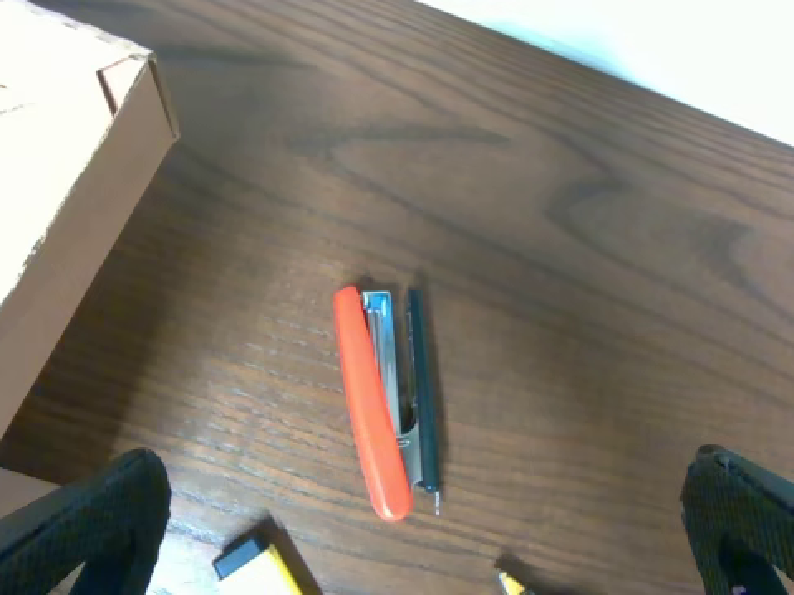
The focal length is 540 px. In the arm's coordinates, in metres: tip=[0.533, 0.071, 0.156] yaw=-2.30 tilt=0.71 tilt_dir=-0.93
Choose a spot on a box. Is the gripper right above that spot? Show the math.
Box: at (33, 121)
Where the gripper would land: (364, 460)
Offset right in the image ≈ -0.114 m
Offset up in the image ≈ 0.107 m
Image right, in the arm's axes = (cos(yaw), sin(yaw)) = (cos(-2.30), sin(-2.30)) = (-0.666, -0.746)
Image up, in the arm's axes = (-sin(yaw), cos(yaw)) = (0.746, -0.666)
Move = offset right · image right + offset up · image up = -0.114 · (-0.666, -0.746) + 0.107 · (0.746, -0.666) = (0.156, 0.014) m
Goal = tip + move = (0.533, 0.071) + (0.156, 0.014) = (0.689, 0.085) m
Length of the move = √(0.156² + 0.014²) = 0.157 m
Lined up (within 0.02 m)? 0.157 ≥ 0.02, so no
